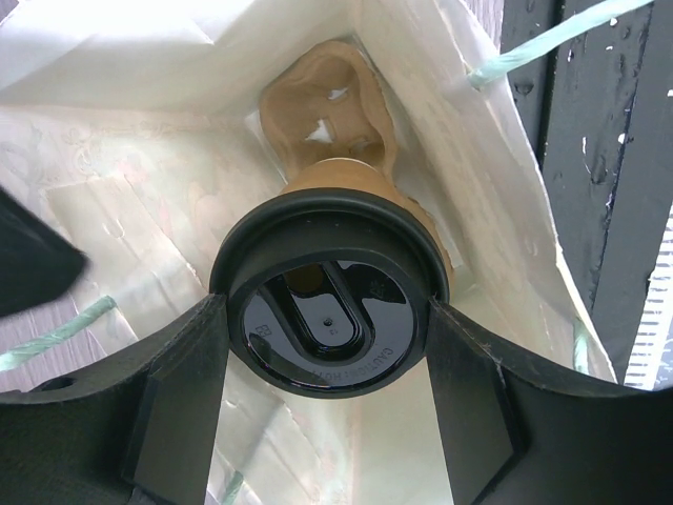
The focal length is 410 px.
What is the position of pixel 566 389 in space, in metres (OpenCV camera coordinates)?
(0.037, 0.022, 0.066)

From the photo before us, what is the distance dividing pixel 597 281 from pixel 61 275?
1.309 ft

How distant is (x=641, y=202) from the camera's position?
1.109 ft

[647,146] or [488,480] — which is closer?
[488,480]

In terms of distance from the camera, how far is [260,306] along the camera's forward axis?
13.9cm

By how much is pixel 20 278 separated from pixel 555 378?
0.12 metres

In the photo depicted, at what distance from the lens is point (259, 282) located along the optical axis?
12.9cm

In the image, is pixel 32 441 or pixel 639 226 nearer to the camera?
pixel 32 441

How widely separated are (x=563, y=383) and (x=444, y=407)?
4.8 centimetres

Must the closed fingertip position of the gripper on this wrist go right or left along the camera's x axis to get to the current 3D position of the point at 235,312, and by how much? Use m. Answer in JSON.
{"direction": "left", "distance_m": 0.030}

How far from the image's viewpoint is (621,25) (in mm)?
302

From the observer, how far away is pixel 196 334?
0.10m

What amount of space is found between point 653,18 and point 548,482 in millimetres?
367

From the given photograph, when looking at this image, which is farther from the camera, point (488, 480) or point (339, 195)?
point (339, 195)

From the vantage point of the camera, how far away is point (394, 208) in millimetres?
136

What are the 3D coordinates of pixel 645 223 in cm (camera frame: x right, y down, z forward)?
(25.9, -2.6, 34.3)

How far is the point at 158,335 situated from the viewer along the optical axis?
10.2cm

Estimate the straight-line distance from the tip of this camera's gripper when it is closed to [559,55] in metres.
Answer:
0.30

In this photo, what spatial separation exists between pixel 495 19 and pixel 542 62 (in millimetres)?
50

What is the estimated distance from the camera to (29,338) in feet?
1.57

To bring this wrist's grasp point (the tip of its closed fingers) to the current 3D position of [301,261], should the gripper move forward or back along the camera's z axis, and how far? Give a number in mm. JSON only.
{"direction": "back", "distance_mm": 24}

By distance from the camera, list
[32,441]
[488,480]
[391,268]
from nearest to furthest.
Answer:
[32,441]
[488,480]
[391,268]

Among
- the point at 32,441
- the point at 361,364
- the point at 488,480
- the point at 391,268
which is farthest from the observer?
the point at 361,364

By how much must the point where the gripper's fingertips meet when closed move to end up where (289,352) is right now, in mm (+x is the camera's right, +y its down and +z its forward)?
(-14, 17, 0)

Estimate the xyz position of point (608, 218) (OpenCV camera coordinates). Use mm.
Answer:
(229, -31, 346)

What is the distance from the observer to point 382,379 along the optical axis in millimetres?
153

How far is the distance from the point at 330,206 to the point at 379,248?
22 mm
